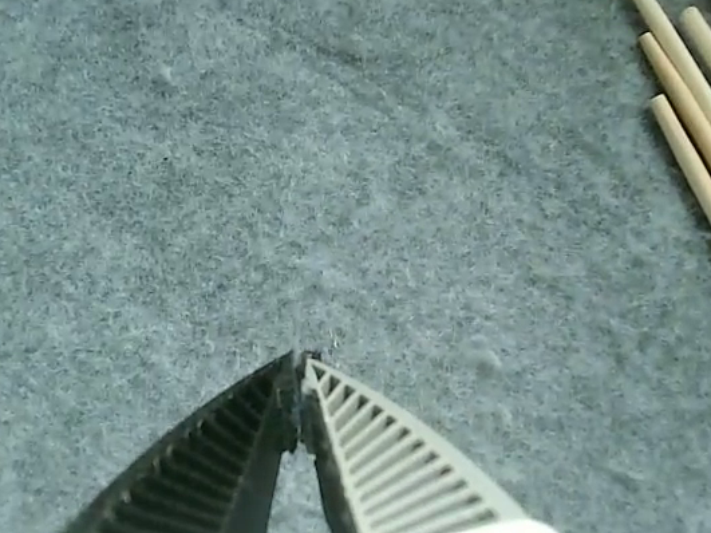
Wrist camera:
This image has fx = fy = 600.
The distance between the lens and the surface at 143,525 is 0.08 m.
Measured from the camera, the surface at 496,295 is 0.18 m away.
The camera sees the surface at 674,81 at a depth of 0.19 m.
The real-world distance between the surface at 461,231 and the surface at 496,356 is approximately 0.04 m.
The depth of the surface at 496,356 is 0.18 m.
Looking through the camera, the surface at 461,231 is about 0.18 m away.
